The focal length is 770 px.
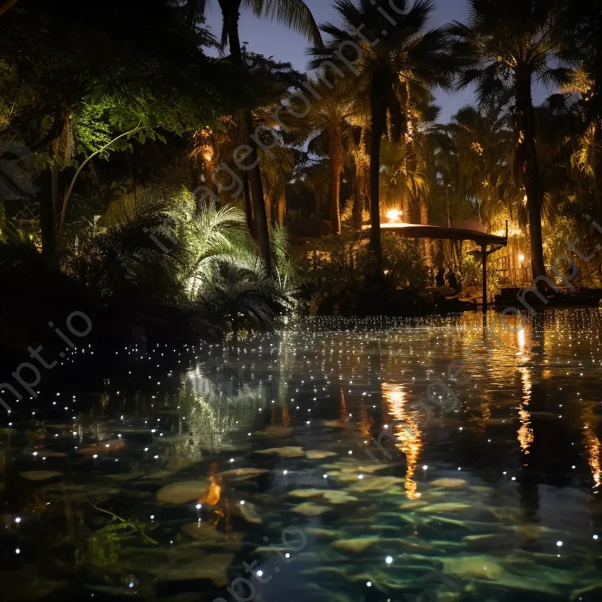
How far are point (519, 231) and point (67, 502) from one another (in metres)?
45.6

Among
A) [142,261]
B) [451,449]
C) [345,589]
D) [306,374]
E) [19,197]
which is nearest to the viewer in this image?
[345,589]

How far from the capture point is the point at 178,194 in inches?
888

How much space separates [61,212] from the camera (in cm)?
2006

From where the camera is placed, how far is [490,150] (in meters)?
50.8

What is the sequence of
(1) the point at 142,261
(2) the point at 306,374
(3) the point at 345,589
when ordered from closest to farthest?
(3) the point at 345,589
(2) the point at 306,374
(1) the point at 142,261

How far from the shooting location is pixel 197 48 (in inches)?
591

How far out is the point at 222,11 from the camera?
22977mm

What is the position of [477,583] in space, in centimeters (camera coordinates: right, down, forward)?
(80, 127, 342)

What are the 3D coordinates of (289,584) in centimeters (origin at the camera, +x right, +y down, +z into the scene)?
(-5, 128, 345)

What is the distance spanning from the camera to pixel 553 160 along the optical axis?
37.4m

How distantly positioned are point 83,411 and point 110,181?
2132 centimetres

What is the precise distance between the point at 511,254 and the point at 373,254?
23.1 meters

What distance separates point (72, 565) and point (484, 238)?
28856mm

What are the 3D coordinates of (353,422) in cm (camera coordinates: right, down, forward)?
(49, 115, 724)

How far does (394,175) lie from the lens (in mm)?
46807

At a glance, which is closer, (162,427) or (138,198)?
(162,427)

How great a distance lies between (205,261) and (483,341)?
7.77 metres

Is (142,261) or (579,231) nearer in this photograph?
(142,261)

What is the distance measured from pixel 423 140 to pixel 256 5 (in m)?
24.1

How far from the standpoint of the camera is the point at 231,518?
171 inches

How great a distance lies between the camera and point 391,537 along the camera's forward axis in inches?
159

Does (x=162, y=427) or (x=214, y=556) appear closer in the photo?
(x=214, y=556)
